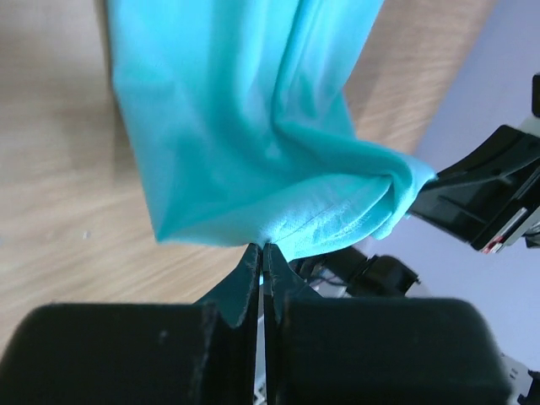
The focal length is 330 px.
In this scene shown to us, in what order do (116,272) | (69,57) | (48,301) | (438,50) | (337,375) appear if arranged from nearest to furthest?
(337,375) < (69,57) < (48,301) < (116,272) < (438,50)

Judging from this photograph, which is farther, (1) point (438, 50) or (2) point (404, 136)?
(2) point (404, 136)

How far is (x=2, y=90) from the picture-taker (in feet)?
0.42

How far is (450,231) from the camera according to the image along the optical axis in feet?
0.97

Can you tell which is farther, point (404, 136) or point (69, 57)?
point (404, 136)

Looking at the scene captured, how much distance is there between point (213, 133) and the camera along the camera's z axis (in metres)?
0.20

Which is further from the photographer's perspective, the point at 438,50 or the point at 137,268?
the point at 438,50

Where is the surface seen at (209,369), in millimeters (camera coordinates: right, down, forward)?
(-7, 18, 35)

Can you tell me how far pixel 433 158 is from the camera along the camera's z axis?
0.71 metres

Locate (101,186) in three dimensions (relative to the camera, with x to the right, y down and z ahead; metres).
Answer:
(-0.096, -0.010, 0.187)

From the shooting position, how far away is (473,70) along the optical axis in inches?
24.28

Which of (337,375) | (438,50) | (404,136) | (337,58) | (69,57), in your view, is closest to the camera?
(337,375)

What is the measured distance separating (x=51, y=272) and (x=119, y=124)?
9.8 centimetres

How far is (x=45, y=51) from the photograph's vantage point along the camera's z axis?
0.437 feet

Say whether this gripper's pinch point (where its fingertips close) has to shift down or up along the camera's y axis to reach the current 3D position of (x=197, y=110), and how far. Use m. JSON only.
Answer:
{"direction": "up", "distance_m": 0.072}

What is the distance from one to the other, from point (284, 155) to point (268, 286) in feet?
0.48

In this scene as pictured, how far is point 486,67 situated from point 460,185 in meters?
0.48

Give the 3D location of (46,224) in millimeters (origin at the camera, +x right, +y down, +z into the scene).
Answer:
(-119, 11, 175)

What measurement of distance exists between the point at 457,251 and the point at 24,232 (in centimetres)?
81.5

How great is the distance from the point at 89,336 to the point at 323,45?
26.3cm

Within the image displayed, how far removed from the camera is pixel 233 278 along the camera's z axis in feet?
0.32

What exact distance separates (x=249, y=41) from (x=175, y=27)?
42mm

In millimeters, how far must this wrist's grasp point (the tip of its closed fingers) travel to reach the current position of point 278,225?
15

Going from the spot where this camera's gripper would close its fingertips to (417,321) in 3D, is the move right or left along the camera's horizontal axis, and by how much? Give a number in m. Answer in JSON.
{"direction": "right", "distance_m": 0.018}

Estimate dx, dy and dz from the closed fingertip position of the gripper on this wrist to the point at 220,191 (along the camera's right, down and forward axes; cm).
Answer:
(-2.6, -2.5, 4.4)

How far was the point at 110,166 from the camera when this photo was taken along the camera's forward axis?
184mm

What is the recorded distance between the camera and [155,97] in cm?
17.3
